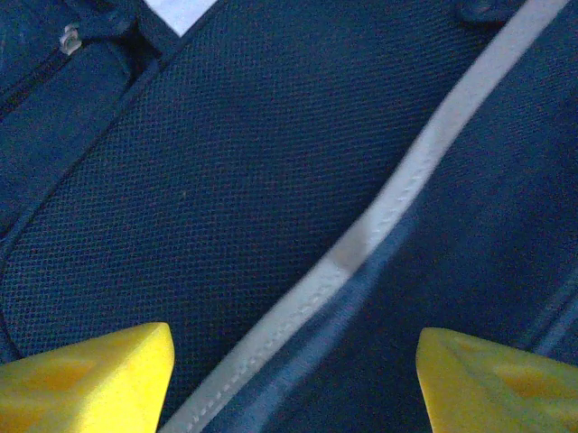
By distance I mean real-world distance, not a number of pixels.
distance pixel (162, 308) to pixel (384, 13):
5.4 inches
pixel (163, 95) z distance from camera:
5.4 inches
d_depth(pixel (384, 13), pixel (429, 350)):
1.9 inches
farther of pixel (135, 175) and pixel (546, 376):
pixel (135, 175)
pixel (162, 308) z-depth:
4.6 inches
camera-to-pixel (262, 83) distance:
5.3 inches
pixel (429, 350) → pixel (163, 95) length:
5.0 inches
